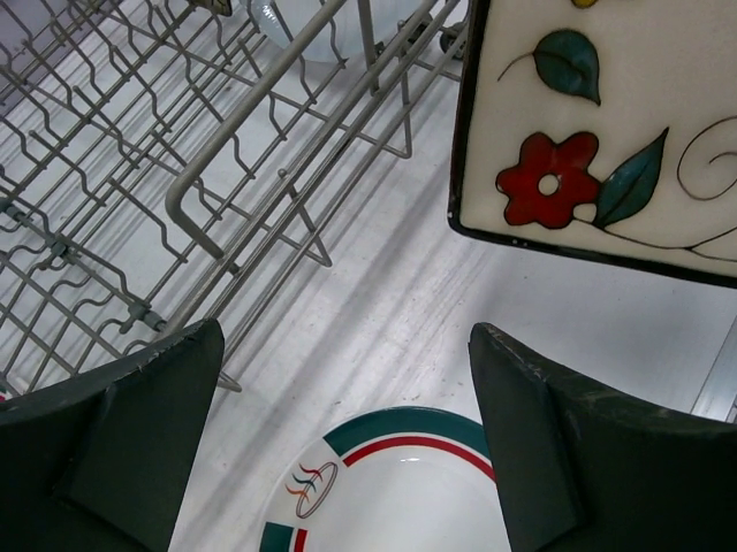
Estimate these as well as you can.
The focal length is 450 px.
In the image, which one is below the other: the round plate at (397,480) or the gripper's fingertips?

In the image, the round plate at (397,480) is below the gripper's fingertips.

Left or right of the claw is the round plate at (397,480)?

Confirmed: right.

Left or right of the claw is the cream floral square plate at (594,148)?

Confirmed: right.

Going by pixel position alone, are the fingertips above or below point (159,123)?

In the photo, the fingertips are below point (159,123).

